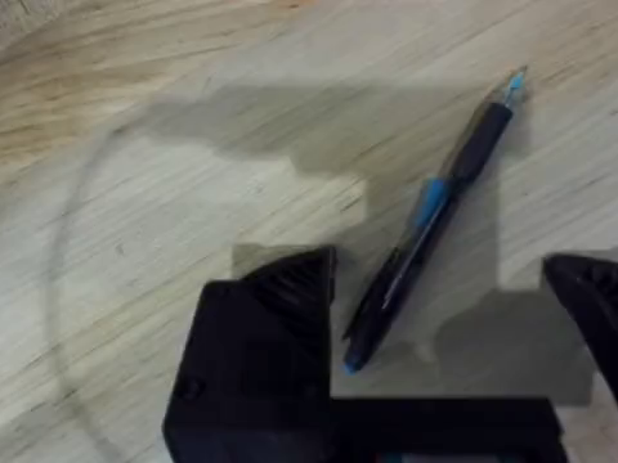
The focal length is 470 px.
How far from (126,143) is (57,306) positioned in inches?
3.07

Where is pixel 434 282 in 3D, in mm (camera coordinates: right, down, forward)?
(56, 23, 205)

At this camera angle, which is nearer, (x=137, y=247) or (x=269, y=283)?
(x=269, y=283)

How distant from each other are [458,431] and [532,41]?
0.171 m

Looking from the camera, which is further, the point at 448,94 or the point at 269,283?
the point at 448,94

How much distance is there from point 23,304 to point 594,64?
26.9 cm

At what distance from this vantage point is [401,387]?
209mm

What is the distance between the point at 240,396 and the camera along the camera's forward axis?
0.113 metres

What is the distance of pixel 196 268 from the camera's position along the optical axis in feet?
0.684

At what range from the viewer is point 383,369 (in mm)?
209

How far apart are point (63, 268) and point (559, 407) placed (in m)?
0.230

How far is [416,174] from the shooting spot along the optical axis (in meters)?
0.202

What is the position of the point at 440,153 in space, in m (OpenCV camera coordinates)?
(0.057, -0.034, 0.201)

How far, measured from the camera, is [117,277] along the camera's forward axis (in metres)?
0.210

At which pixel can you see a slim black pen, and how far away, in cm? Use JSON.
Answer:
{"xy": [430, 219], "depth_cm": 19.7}

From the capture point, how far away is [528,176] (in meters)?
0.200

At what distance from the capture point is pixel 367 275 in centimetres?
20.6
